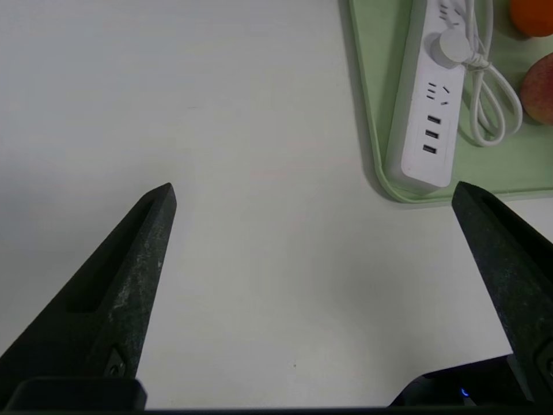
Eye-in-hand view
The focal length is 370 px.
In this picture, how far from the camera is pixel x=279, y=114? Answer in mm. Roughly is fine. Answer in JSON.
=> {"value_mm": 323}
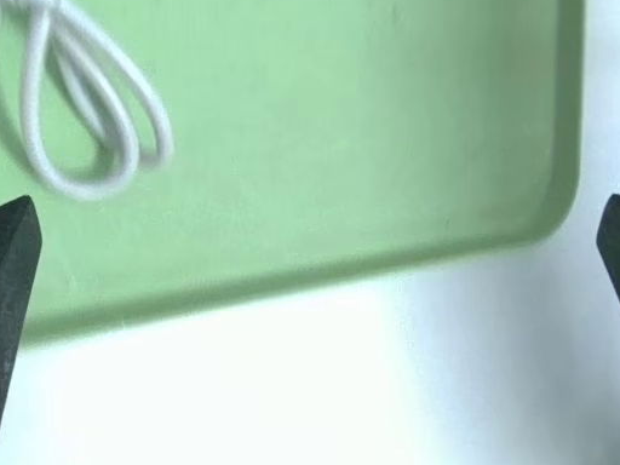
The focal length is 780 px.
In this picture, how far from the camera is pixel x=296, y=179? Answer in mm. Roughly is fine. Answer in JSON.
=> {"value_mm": 341}
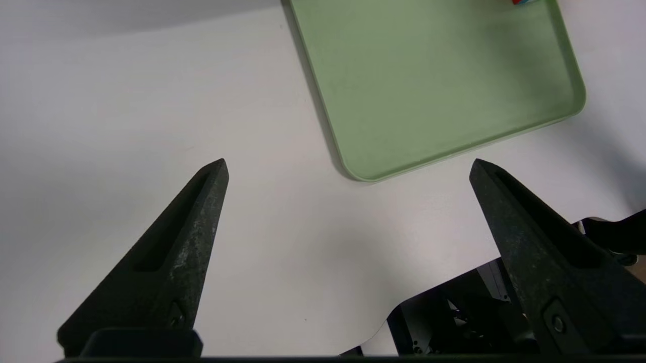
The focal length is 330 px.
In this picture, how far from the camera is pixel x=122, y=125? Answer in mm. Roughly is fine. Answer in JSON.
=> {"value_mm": 326}
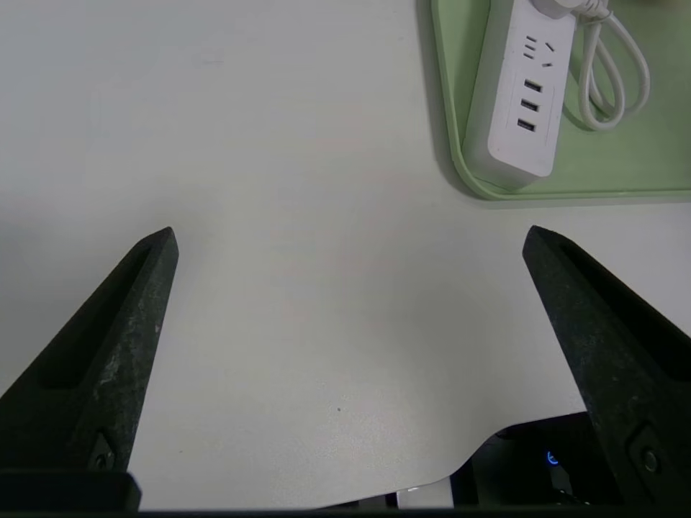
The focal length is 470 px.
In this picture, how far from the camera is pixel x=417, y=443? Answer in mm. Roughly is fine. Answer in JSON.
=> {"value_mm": 282}
